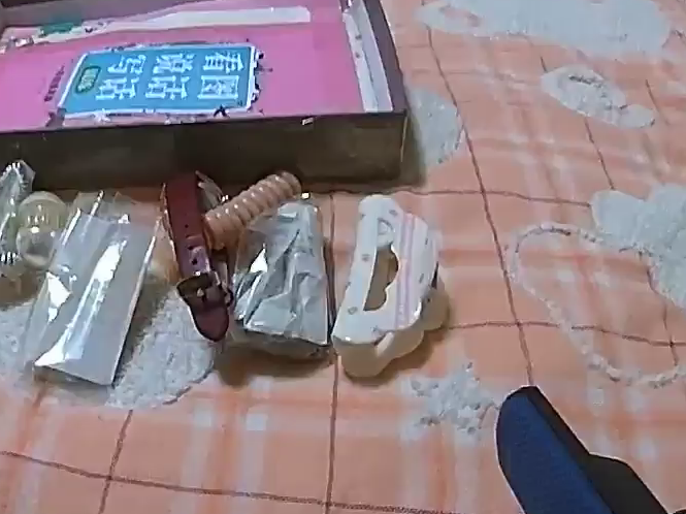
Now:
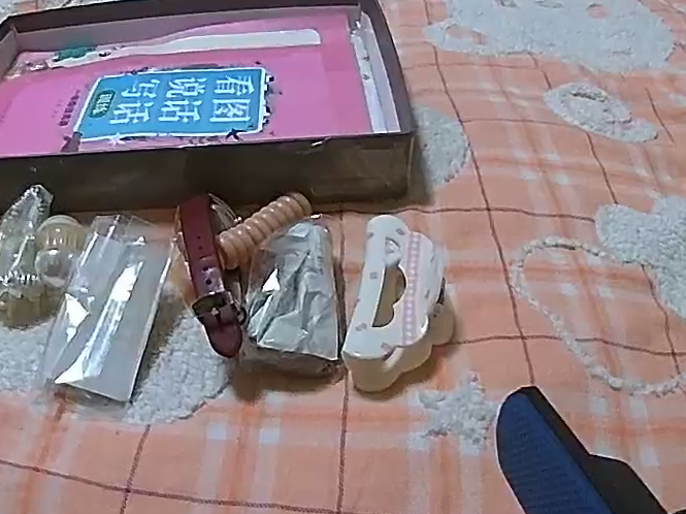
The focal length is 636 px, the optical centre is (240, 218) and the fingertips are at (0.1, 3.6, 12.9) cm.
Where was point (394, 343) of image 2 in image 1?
[386, 327]
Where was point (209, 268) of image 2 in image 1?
[195, 247]
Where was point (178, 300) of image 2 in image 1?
[163, 281]
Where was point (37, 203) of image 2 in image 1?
[19, 180]
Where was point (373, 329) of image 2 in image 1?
[365, 313]
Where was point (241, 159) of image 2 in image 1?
[230, 136]
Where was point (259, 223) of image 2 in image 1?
[247, 202]
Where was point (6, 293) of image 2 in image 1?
out of view
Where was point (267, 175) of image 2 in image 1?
[257, 153]
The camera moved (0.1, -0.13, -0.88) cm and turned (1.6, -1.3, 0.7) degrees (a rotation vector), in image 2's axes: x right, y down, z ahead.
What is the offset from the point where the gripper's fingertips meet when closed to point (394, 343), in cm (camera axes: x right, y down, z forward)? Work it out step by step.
Same point in image 1: (386, 327)
Lens distortion: too large to triangulate
Estimated depth ~ 23.5 cm
Right of the camera ~ 5.9 cm
Down from the camera ~ 4.8 cm
From the fingertips = (right, down, depth) - fingertips = (5.9, 4.8, 23.5) - (0.1, 3.6, 12.9) = (5.8, 1.2, 10.6) cm
Between the fingers? no
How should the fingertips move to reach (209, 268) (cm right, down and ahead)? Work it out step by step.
Same point in image 1: (195, 247)
Lens distortion: small
Without the rotation = (195, 247) rotated by (-1.6, 1.3, -0.7) degrees = (210, 265)
Shift in y = 265 - 268 = -3 px, too small to triangulate
Estimated depth ~ 26.2 cm
Right of the camera = (x - centre x) * depth / focal length = (209 - 240) * 26.2 / 636 = -1.3 cm
Down from the camera = (y - centre y) * depth / focal length = (268 - 218) * 26.2 / 636 = 2.1 cm
From the fingertips = (right, down, depth) - fingertips = (-1.3, 2.1, 26.2) - (0.1, 3.6, 12.9) = (-1.4, -1.5, 13.3) cm
Between the fingers? no
